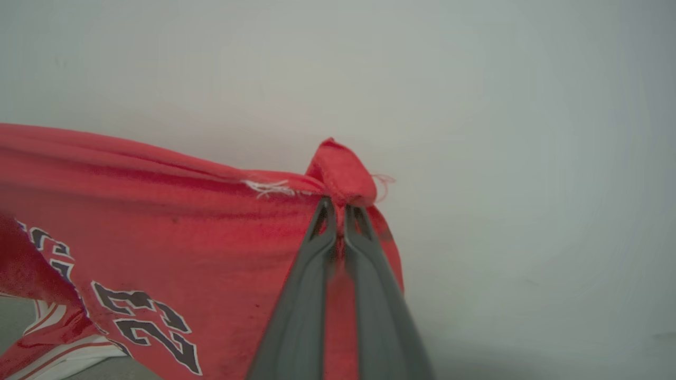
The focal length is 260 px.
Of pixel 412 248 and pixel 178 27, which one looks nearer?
pixel 178 27

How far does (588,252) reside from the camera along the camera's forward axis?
0.26 m

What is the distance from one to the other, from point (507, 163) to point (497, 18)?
0.379 feet

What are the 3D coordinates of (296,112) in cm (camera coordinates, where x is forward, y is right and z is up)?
(23.3, -3.7, 6.9)

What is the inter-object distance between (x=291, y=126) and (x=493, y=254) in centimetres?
25.5

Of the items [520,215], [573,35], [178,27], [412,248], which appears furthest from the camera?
[412,248]

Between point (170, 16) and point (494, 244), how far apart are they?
0.37 metres

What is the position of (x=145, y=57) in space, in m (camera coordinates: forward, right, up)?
(0.230, -0.175, 0.119)

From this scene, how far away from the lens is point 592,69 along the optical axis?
0.573 feet

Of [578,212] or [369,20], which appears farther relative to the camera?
[578,212]

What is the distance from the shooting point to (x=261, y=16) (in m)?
0.20

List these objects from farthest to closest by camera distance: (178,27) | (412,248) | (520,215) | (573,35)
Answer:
1. (412,248)
2. (520,215)
3. (178,27)
4. (573,35)

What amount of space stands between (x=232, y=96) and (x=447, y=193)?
0.22 m

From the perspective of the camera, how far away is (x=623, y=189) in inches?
8.48

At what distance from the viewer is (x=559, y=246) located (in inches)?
10.26

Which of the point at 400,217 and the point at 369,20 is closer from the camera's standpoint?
the point at 369,20

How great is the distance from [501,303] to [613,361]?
0.756 feet

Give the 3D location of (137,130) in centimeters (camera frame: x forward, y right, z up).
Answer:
(27.6, -21.8, 6.3)

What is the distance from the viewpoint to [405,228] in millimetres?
283

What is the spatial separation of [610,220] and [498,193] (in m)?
0.11

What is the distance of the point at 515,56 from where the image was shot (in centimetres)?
18.0

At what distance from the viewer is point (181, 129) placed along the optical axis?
265mm

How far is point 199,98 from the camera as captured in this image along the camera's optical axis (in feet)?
0.80
